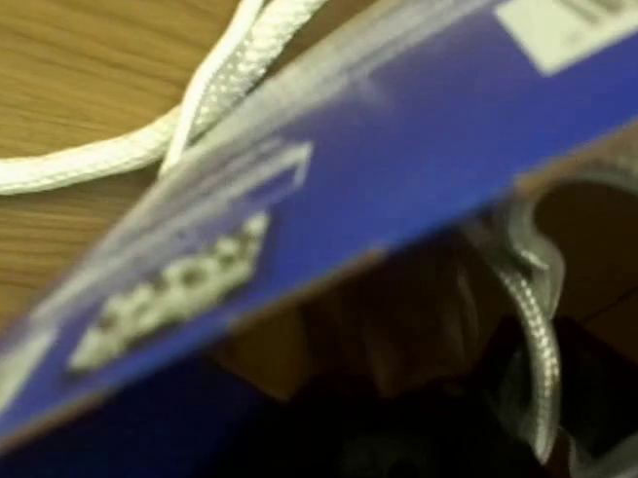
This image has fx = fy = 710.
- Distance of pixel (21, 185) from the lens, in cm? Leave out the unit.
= 30
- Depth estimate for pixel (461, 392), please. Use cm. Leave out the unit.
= 12
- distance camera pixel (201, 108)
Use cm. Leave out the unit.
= 28
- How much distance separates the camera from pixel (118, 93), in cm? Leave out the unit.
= 29
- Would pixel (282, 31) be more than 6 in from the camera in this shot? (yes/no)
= Yes
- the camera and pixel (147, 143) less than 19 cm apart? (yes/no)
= No
